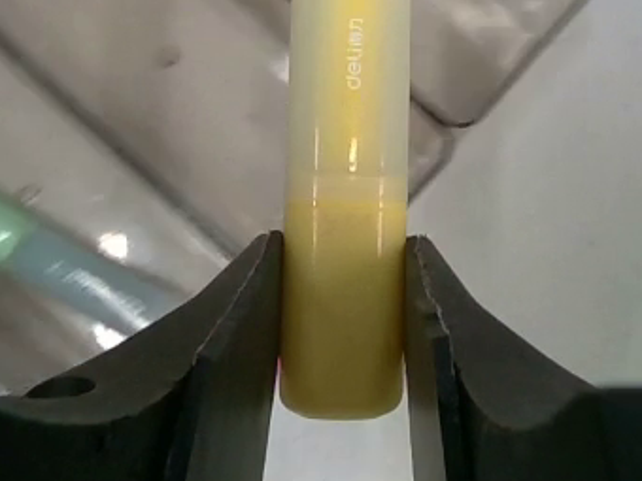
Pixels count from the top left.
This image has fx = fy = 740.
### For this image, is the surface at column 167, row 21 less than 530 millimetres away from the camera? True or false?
True

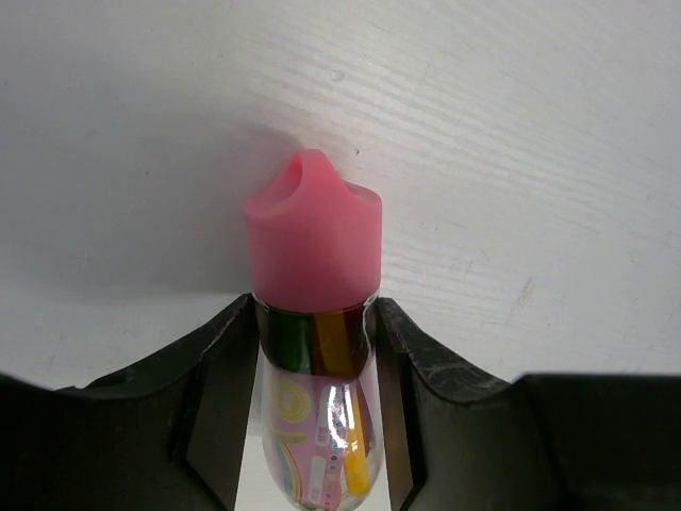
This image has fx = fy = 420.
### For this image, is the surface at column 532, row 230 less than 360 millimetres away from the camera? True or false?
True

